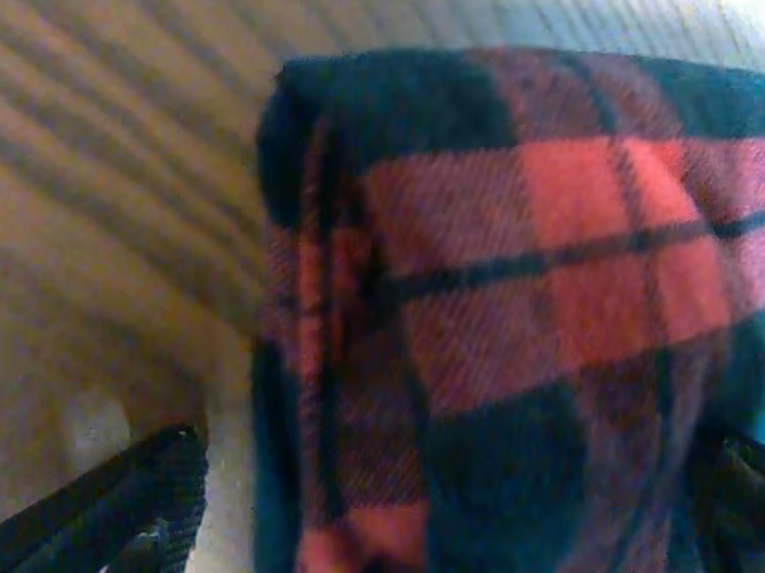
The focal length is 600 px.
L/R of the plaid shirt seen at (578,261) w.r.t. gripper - right
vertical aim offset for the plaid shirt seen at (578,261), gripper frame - 34 mm up
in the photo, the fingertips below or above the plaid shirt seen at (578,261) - below
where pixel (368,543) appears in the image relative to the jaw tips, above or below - below
